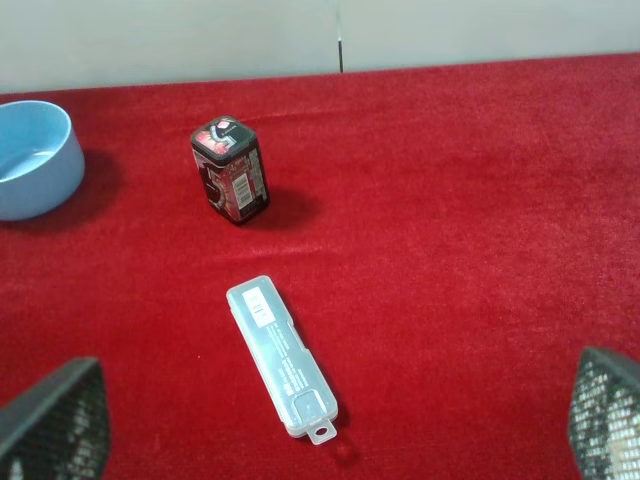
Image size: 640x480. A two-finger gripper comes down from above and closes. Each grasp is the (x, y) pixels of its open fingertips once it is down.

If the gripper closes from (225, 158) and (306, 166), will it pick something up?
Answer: No

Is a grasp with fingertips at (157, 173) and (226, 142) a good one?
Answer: No

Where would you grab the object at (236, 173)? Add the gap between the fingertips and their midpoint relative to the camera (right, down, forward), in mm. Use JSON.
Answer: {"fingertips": [[190, 162], [271, 168]], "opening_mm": 68, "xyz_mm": [-75, -61, 496]}

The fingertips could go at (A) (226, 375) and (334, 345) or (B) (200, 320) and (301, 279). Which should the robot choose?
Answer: A

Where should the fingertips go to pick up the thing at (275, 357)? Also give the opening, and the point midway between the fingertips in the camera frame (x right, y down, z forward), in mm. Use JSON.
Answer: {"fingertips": [[243, 377], [319, 342]], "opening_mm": 58, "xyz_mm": [-28, 84, 427]}

